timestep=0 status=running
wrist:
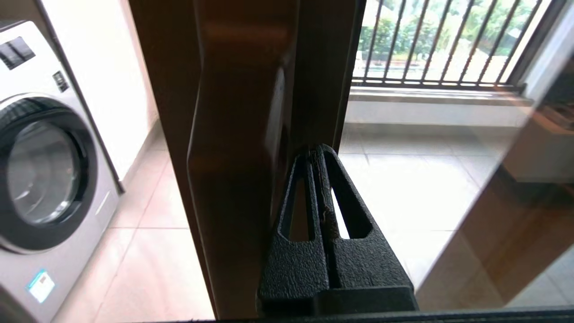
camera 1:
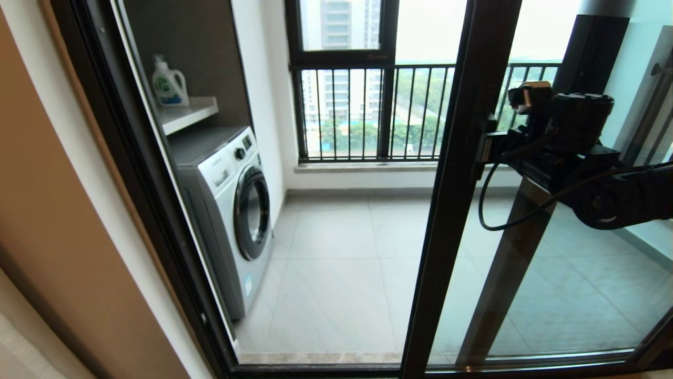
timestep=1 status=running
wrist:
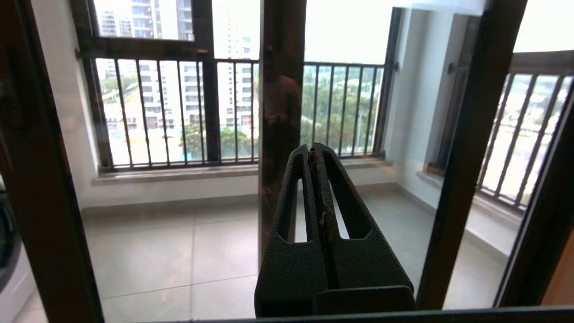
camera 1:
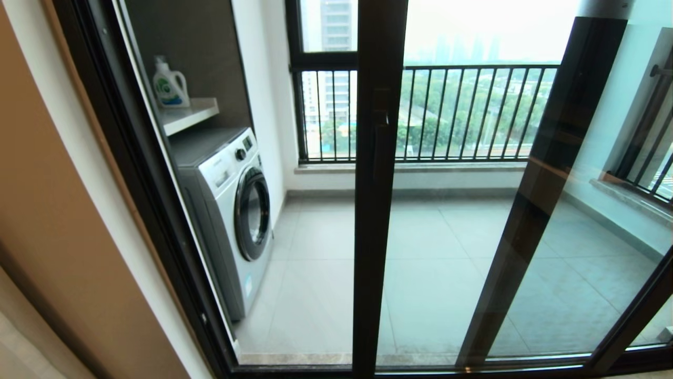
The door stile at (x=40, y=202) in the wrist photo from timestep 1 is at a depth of 460 millimeters.
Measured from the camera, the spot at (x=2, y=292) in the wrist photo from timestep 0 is 712 millimeters away.
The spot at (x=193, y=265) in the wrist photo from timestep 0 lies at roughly 1036 millimeters from the camera.
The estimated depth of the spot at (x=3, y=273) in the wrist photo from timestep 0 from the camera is 711 millimeters.
